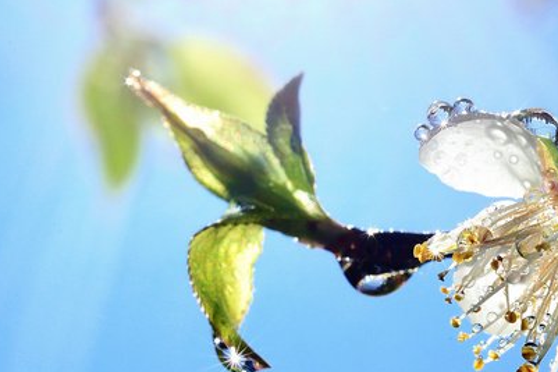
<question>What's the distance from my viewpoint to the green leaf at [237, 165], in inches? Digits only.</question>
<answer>3.2</answer>
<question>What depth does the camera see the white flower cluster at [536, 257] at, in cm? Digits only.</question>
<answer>9.3</answer>
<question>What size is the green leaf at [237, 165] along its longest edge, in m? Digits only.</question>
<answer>0.016</answer>
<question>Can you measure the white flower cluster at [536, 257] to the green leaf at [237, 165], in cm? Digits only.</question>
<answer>2.3</answer>
